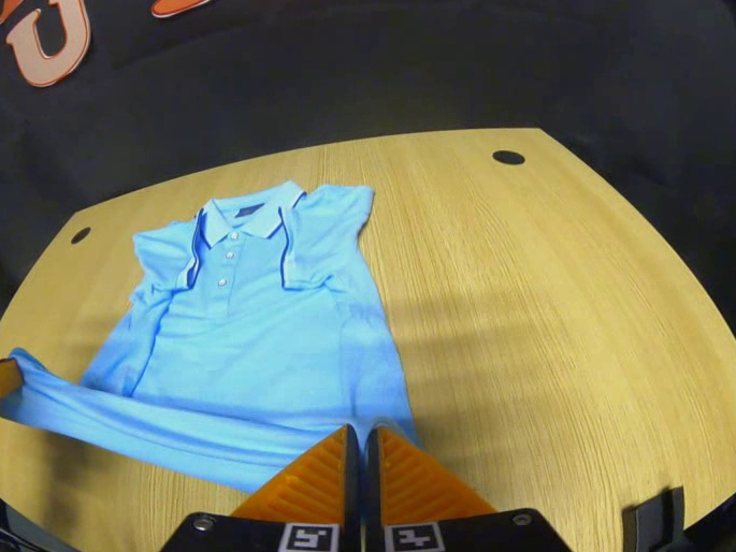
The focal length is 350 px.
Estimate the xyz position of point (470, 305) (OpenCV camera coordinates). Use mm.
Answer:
(91, 29, 296)

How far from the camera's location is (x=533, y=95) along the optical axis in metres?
0.498

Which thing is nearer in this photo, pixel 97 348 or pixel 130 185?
pixel 97 348

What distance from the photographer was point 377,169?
19.72 inches

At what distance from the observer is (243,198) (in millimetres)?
478

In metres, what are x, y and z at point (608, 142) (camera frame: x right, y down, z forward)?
(0.491, -0.311, 0.521)

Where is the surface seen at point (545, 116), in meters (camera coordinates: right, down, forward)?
(0.348, -0.354, 0.539)

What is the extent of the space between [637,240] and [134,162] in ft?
2.794

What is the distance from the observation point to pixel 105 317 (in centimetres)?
33.5

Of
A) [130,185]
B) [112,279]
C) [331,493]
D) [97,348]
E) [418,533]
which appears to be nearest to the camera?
[418,533]

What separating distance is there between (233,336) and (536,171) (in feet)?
1.577

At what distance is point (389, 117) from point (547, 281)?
0.426 m

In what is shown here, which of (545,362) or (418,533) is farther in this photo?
(545,362)

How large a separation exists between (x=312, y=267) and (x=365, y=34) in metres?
0.415

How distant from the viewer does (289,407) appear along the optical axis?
242 mm

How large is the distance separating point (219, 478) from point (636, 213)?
561 millimetres

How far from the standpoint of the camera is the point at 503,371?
9.64 inches

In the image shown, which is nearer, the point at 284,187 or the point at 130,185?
the point at 284,187

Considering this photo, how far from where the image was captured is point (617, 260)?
30.8 cm

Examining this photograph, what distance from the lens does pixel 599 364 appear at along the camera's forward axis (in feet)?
0.758

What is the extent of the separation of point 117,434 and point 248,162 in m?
0.563

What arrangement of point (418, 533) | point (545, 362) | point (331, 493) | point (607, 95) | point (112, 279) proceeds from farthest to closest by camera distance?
point (607, 95)
point (112, 279)
point (545, 362)
point (331, 493)
point (418, 533)

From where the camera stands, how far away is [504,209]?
1.290 feet
